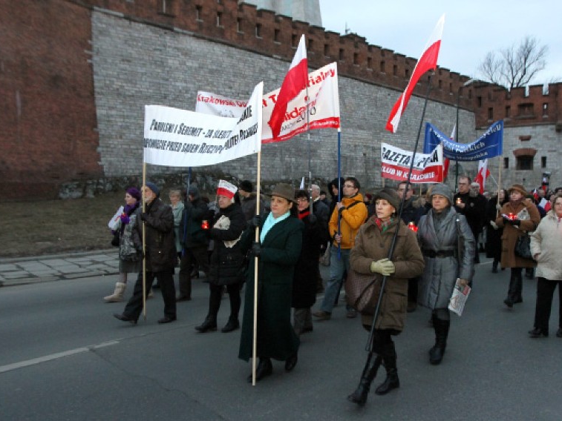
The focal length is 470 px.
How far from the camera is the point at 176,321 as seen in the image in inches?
246

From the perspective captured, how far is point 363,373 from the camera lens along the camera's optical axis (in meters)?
3.73

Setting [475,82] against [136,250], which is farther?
[475,82]

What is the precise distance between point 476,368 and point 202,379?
2626 millimetres

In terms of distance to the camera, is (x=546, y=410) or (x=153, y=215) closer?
(x=546, y=410)

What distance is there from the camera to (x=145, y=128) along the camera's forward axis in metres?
6.15

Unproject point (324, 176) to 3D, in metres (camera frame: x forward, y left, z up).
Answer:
(32.47, -3.03, 2.39)

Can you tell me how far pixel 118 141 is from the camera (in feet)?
74.0

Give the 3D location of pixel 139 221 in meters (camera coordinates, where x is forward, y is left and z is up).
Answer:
(6.48, 1.95, -0.16)

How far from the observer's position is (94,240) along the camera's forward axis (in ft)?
44.5

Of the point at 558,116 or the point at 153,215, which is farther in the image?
the point at 558,116

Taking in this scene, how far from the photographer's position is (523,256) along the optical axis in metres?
6.89

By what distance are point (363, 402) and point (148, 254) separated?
3.56m

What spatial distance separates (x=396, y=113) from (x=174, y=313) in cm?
389

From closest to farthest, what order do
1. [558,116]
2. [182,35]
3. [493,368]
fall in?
[493,368], [182,35], [558,116]

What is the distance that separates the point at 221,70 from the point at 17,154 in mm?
11972

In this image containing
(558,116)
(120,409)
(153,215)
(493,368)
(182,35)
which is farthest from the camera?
(558,116)

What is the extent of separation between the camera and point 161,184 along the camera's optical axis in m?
22.9

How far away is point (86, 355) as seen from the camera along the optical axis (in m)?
4.89

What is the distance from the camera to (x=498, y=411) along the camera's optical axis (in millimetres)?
3609

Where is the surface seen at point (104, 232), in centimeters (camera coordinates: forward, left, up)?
(1489, 558, -69)

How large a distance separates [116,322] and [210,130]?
2.82 m

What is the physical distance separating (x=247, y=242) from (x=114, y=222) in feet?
11.5
